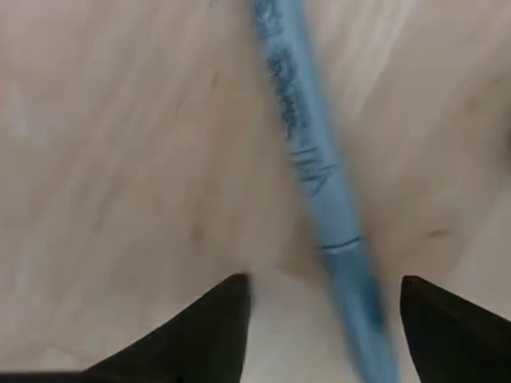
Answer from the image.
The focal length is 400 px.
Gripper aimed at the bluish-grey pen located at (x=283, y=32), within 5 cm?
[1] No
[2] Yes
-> [1] No
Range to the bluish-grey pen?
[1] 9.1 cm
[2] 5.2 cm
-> [1] 9.1 cm
